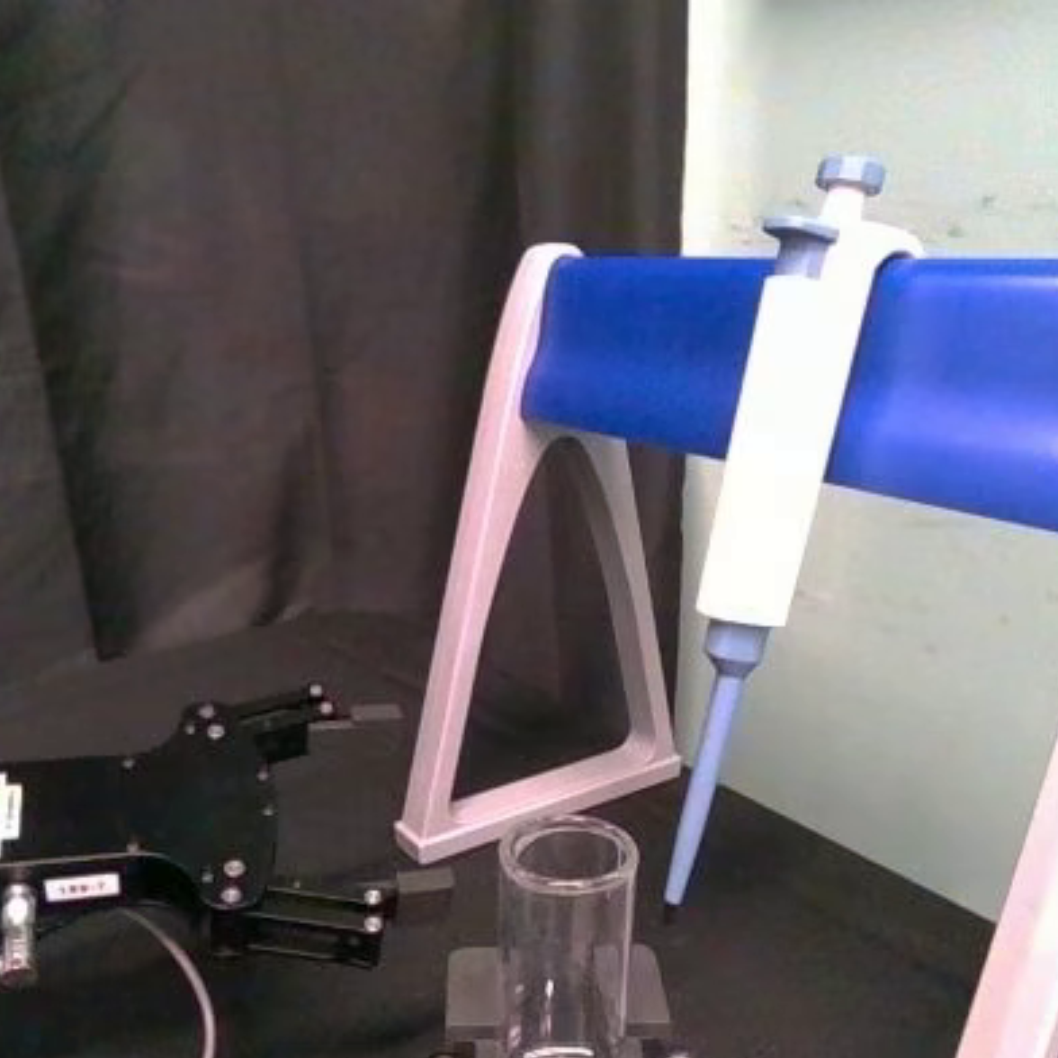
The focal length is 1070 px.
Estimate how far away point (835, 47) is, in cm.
72.9
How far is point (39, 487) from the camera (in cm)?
69.9
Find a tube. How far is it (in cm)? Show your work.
Pixel: (565, 902)
Edge pixels: (506, 1005), (624, 1005)
Span in the image = 624 - 506 = 118 px
True span: about 1.6 cm
Depth = focal length * true span / span in the image = 1070 * 1.6 / 118 = 14.5 cm
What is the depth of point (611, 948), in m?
0.144
